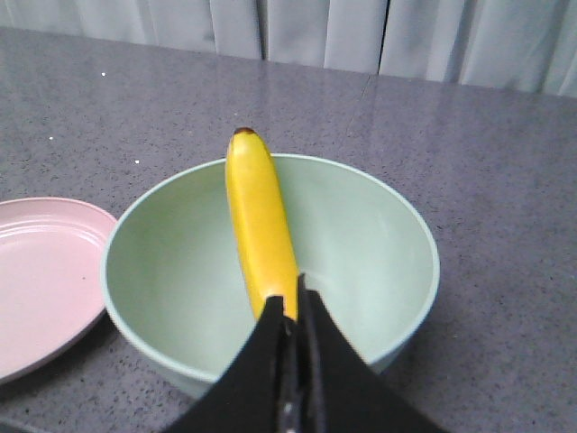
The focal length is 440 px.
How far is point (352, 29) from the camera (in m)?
0.688
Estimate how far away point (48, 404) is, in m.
0.287
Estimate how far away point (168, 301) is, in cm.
30.7
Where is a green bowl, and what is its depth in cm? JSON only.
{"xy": [365, 248], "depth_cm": 33.4}
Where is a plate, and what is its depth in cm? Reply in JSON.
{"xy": [52, 236], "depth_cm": 40.4}
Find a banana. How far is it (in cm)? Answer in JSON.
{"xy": [269, 266], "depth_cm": 29.3}
